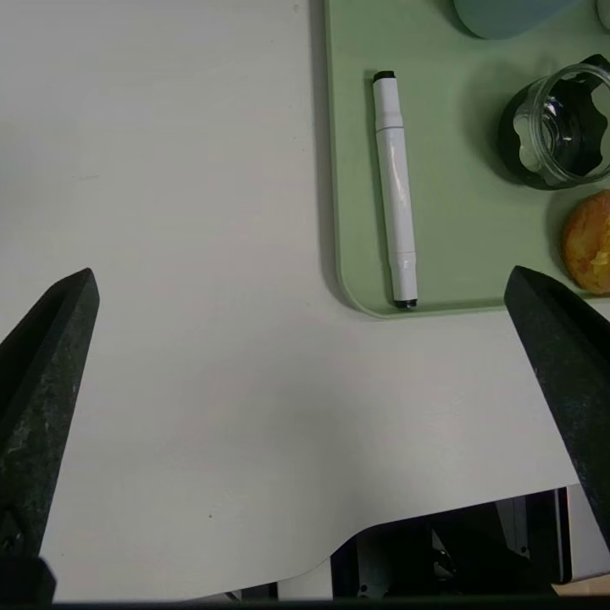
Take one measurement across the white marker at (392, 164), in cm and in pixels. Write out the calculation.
Real span ~ 15.5 cm
Endpoints: (383, 71), (408, 308)
Apparent span = sqrt((408 - 383)**2 + (308 - 71)**2) = 238 px
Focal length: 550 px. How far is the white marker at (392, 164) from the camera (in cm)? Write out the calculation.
Depth = focal length * real span / apparent span = 550 * 15.5 / 238 = 35.8 cm
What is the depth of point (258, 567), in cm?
35.5
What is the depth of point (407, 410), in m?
0.380
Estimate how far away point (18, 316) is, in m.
0.314
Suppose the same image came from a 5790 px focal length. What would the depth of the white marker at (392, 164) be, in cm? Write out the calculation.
Depth = focal length * real span / apparent span = 5790 * 15.5 / 238 = 377.1 cm
